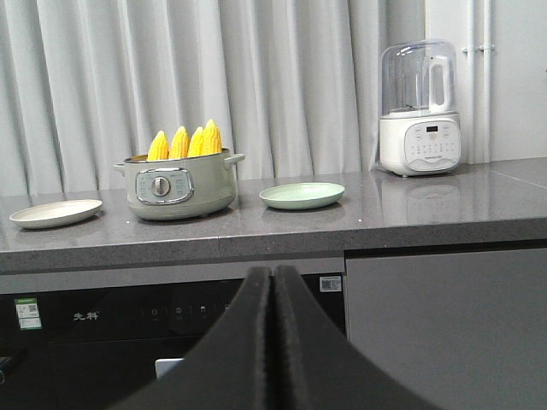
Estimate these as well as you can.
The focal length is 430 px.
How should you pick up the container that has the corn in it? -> By its side handles, keeping it level
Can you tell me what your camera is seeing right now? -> A pot holding corn cobs, two shallow dishes and a white blender stand on a dark speckled countertop in front of a pale curtain.
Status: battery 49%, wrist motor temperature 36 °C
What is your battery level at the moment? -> My battery is at 49%.
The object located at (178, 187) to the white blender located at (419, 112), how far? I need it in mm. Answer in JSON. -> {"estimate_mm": 701}
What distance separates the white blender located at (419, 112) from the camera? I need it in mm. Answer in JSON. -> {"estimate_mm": 1175}
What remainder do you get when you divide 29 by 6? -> A remainder of 5
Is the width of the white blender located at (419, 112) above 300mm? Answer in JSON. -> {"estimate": false}
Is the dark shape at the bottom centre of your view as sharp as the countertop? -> No, it's blurrier
